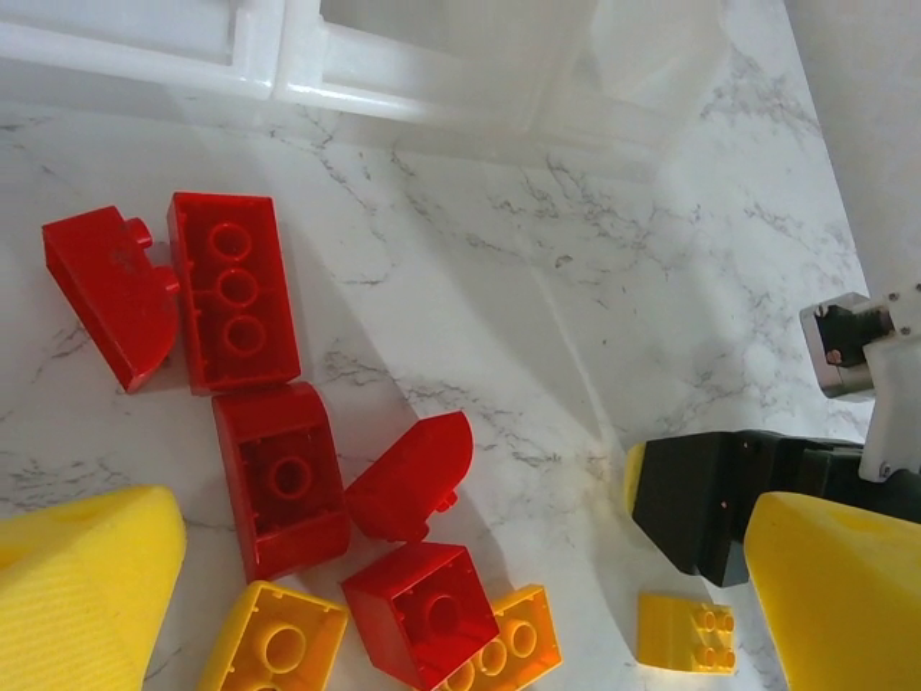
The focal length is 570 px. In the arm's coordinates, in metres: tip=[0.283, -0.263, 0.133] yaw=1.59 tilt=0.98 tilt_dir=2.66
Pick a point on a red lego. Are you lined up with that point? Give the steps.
Red lego: pixel (241, 344)
Going straight down, the gripper lands at: (277, 516)
Offset right in the picture ≈ -0.018 m
Offset up in the picture ≈ 0.053 m
Picture right, in the arm's axes = (cos(yaw), sin(yaw)) = (cos(1.59), sin(1.59)) = (-0.019, 1.000)
Picture up, in the arm's axes = (-sin(yaw), cos(yaw)) = (-1.000, -0.019)
Move = offset right × picture right + offset up × picture up = -0.018 × (-0.019, 1.000) + 0.053 × (-1.000, -0.019) = (-0.053, -0.019) m
Goal = tip + move = (0.283, -0.263) + (-0.053, -0.019) = (0.230, -0.282) m
Length of the move = √((-0.053)² + (-0.019)²) = 0.056 m
Lined up (within 0.02 m)? 0.056 ≥ 0.02, so no
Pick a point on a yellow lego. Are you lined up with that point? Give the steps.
Yellow lego: pixel (685, 637)
Going straight down, the gripper lands at: (277, 516)
Offset right in the picture ≈ 0.202 m
Offset up in the picture ≈ -0.054 m
Picture right, in the arm's axes = (cos(yaw), sin(yaw)) = (cos(1.59), sin(1.59)) = (-0.019, 1.000)
Picture up, in the arm's axes = (-sin(yaw), cos(yaw)) = (-1.000, -0.019)
Move = offset right × picture right + offset up × picture up = 0.202 × (-0.019, 1.000) + (-0.054) × (-1.000, -0.019) = (0.050, 0.203) m
Goal = tip + move = (0.283, -0.263) + (0.050, 0.203) = (0.333, -0.060) m
Length of the move = √(0.050² + 0.203²) = 0.209 m
Lined up (within 0.02 m)? 0.209 ≥ 0.02, so no
